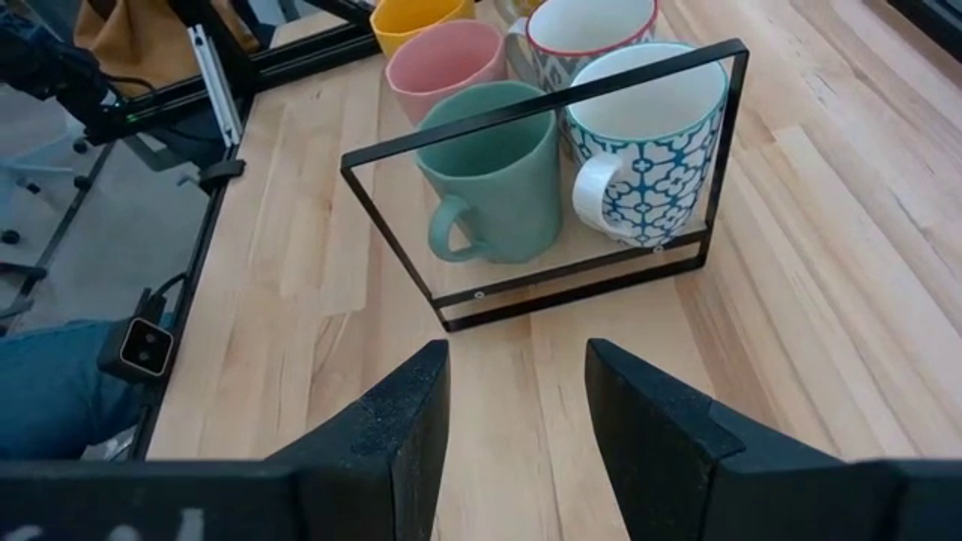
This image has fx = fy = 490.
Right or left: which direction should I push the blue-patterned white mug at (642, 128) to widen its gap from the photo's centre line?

Right

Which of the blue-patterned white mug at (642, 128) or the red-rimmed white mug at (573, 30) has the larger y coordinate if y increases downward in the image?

The blue-patterned white mug

